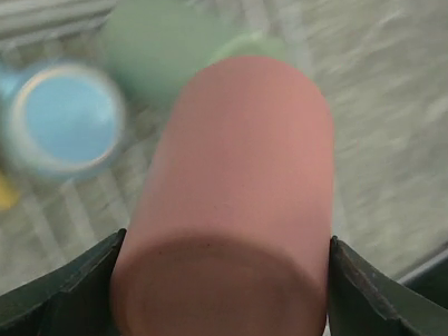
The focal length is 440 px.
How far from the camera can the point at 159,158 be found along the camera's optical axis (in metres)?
0.146

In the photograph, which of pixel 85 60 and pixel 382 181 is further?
pixel 382 181

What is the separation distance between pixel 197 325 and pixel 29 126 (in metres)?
0.174

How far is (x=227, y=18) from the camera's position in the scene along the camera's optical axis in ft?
1.412

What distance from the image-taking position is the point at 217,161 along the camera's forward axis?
128 mm

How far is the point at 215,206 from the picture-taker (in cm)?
11.2

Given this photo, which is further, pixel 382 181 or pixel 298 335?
pixel 382 181

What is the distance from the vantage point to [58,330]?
8.6cm

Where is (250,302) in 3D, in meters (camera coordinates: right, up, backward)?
(0.007, -0.034, -0.109)

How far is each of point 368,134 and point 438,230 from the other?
0.663 ft

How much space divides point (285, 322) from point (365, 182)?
1.473ft

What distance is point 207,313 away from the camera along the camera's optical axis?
11.1cm

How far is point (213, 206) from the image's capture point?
0.112 meters

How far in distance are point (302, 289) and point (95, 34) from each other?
1.077ft

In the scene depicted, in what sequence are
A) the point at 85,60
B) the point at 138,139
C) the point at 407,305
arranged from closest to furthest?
1. the point at 407,305
2. the point at 85,60
3. the point at 138,139

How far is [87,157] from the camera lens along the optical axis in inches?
10.06

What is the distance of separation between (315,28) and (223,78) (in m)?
0.336

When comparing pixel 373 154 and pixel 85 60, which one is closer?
pixel 85 60

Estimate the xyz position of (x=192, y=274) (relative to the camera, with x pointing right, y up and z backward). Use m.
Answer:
(-0.008, -0.026, -0.107)

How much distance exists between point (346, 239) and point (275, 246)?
0.446m

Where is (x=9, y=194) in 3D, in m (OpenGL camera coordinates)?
(-0.141, -0.018, -0.293)

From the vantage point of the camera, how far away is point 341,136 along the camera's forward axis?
1.666ft

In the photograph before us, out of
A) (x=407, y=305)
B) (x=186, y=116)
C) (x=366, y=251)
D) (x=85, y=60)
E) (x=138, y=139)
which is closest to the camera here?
(x=407, y=305)
